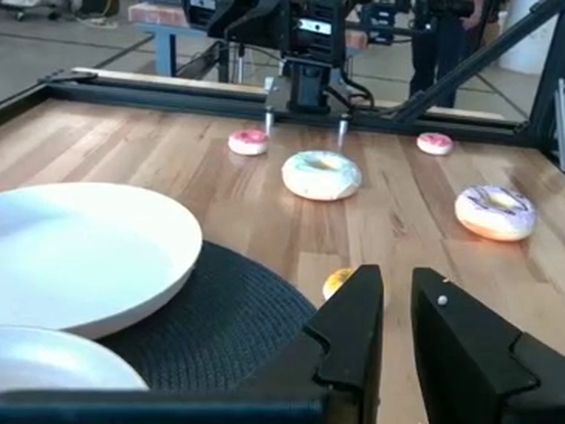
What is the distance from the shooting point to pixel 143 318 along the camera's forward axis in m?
0.35

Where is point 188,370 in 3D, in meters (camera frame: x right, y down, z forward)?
(-0.055, 0.095, 0.313)

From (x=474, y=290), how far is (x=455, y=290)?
13.37 inches

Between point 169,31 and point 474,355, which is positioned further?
point 169,31

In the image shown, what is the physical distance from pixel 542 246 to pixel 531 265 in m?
0.04

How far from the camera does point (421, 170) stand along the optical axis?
61.7cm

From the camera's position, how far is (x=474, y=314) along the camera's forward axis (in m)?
0.08

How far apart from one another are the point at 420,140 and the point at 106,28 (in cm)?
444.9

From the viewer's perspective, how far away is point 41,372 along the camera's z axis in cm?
29.4

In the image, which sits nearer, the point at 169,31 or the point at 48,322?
the point at 48,322

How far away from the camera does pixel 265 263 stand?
1.381 feet

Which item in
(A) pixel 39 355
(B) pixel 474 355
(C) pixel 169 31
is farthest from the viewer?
(C) pixel 169 31

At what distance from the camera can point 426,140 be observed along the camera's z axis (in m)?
0.69

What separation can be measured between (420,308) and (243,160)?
0.53m

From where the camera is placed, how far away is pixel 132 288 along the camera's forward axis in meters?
0.38

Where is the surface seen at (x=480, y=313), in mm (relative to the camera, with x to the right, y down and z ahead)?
(32, 17, 78)

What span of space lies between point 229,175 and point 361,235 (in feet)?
0.58

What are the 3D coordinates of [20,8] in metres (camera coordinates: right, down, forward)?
(-2.190, -1.730, 4.588)

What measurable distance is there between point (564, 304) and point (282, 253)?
0.24 metres

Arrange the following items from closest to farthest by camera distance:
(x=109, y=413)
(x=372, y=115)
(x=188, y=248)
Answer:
(x=109, y=413) → (x=188, y=248) → (x=372, y=115)

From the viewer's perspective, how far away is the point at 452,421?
7.5cm

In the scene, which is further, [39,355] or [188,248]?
[188,248]

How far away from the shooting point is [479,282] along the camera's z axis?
40.9cm
